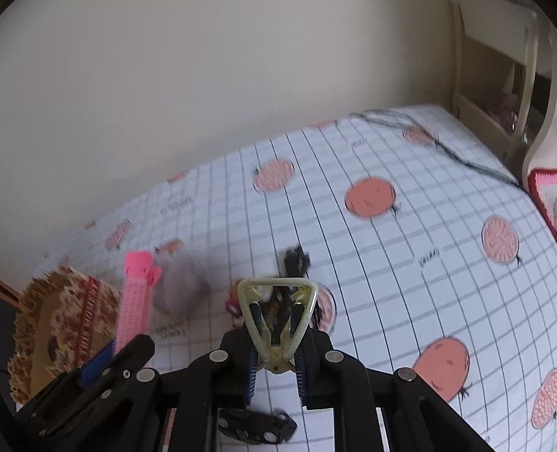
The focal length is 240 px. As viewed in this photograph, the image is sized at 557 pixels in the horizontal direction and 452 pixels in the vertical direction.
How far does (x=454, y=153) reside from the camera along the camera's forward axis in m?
0.280

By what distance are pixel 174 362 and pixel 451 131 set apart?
0.537 m

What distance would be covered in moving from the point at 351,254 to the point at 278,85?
1.108 feet

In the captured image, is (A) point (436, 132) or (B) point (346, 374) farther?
(A) point (436, 132)

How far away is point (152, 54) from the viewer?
285 millimetres

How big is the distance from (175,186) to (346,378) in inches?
16.21

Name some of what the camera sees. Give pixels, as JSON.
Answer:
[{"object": "cream clip", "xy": [276, 316]}]

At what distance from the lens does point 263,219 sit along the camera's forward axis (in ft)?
0.955

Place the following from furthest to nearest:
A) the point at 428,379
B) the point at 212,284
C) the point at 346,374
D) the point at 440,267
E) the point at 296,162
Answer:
the point at 296,162 → the point at 212,284 → the point at 440,267 → the point at 428,379 → the point at 346,374

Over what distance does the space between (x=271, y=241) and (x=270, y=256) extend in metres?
0.019

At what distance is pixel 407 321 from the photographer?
0.608ft

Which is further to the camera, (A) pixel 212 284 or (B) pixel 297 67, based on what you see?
(B) pixel 297 67

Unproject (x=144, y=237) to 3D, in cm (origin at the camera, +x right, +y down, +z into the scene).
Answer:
(-21.8, 1.6, 34.4)

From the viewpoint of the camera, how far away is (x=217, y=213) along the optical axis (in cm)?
32.2

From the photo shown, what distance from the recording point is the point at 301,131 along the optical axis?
391 mm

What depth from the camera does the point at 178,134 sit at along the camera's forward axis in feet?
1.340

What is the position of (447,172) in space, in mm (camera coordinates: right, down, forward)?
(238, -79, 267)

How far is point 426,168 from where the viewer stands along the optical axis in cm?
28.0
